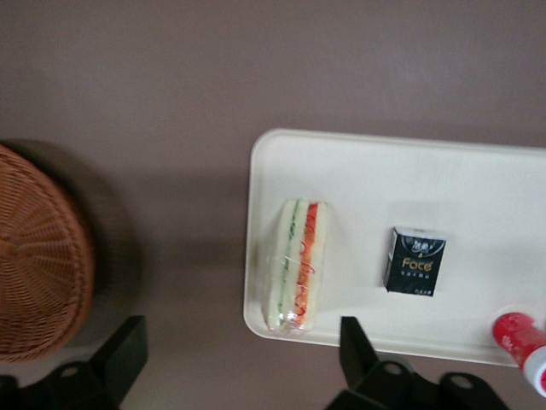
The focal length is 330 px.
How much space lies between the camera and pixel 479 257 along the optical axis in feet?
1.27

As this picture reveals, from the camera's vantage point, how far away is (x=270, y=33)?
1.148 ft

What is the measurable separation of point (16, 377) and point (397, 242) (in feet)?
1.93

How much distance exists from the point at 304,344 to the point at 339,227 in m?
0.17

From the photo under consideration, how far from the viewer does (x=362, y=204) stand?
38.6 centimetres

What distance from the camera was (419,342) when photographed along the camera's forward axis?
1.389 ft

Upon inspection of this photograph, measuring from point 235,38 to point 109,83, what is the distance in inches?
6.08

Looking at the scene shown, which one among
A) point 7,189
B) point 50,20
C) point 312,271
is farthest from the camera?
point 7,189

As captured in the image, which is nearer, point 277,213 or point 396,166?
point 396,166

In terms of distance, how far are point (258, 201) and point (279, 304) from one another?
0.12 metres

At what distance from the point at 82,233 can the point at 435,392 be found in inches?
15.13

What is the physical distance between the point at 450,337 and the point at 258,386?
266 millimetres

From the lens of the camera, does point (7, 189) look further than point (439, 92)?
Yes

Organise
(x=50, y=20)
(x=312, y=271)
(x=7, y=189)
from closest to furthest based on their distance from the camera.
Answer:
(x=312, y=271) < (x=50, y=20) < (x=7, y=189)

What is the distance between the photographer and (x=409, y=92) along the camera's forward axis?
13.83 inches

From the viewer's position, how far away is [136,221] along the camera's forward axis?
419 mm

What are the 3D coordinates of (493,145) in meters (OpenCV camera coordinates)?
(0.236, -0.069, 0.356)

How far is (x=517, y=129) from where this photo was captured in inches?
13.76

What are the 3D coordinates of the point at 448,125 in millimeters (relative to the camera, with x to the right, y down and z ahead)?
(187, -91, 355)

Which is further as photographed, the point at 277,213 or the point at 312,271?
the point at 277,213

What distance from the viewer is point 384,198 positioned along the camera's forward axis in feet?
1.25

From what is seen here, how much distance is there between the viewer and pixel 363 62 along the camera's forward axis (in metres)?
0.35

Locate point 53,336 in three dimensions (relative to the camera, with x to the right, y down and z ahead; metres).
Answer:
(-0.278, 0.160, 0.412)
